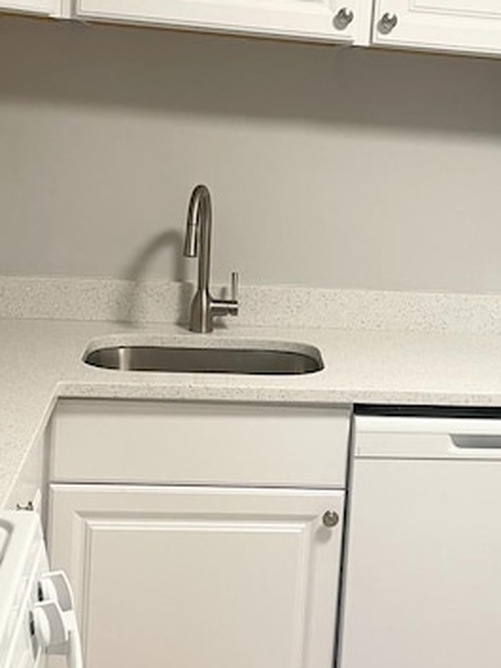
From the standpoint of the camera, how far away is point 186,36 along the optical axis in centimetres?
279

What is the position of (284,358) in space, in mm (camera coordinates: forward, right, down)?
(2811, 77, 54)

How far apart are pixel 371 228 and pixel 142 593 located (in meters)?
0.99

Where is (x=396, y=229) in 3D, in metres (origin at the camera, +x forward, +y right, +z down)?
(2.91, 0.34, -0.24)

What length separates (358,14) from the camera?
2.49 metres

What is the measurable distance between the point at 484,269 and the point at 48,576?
5.55ft

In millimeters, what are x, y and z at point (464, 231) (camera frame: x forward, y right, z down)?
(2924, 500, -239)

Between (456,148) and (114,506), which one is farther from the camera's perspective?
(456,148)

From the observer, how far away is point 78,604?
8.06 feet

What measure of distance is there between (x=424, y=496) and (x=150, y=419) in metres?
0.54

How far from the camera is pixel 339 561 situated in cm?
248

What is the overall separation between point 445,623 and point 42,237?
121 cm

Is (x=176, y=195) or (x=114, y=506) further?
(x=176, y=195)

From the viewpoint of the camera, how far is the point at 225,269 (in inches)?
114

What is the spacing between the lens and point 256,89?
111 inches

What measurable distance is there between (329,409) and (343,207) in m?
0.65

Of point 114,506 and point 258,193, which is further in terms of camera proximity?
point 258,193

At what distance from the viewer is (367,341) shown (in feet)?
9.14

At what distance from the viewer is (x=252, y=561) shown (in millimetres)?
2465

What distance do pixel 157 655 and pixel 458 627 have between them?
59 cm

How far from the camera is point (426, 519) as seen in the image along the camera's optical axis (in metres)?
2.43
